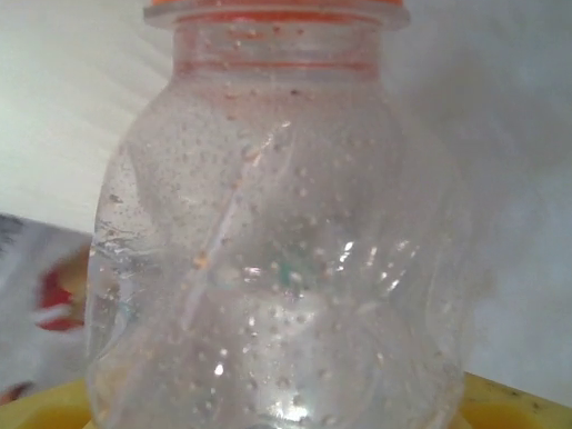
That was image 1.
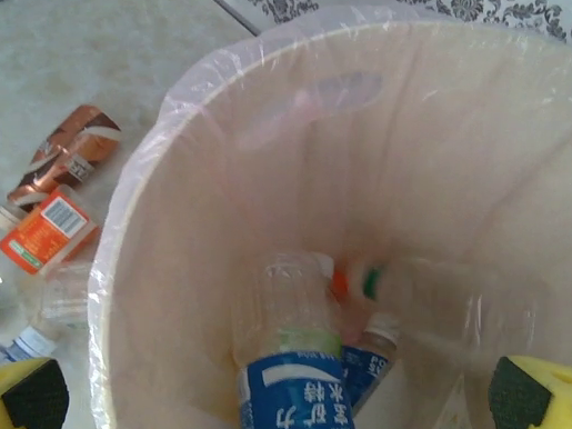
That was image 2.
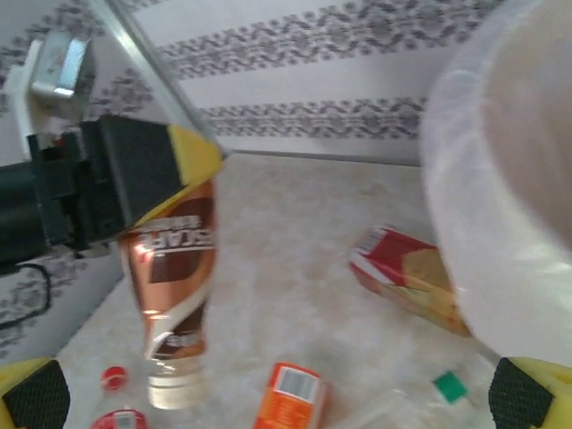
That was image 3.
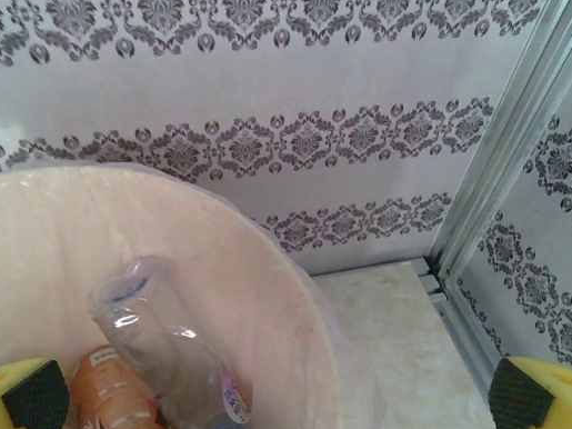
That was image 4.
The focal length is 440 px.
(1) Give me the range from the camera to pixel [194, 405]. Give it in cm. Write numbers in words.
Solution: thirty-one centimetres
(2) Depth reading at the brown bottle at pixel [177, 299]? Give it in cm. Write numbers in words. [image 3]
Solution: twenty-five centimetres
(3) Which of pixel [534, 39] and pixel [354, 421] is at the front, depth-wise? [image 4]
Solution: pixel [354, 421]
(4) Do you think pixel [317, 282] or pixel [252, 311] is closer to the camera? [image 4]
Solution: pixel [252, 311]
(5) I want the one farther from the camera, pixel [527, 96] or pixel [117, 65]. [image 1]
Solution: pixel [527, 96]
